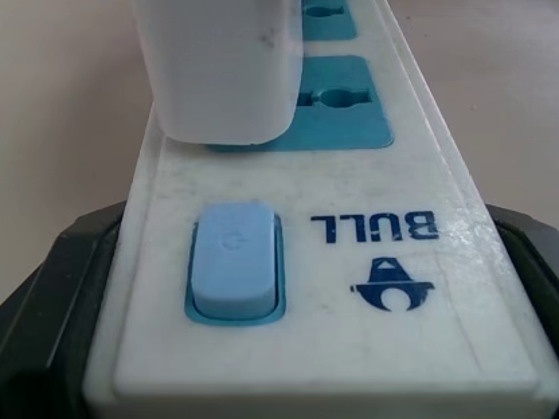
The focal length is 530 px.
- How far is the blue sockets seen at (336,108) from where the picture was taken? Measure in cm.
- 9.8 cm
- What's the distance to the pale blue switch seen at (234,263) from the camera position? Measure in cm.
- 6.8 cm
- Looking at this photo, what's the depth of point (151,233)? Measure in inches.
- 3.0 in
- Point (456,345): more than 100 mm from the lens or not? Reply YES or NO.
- NO
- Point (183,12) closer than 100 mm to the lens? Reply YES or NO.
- YES
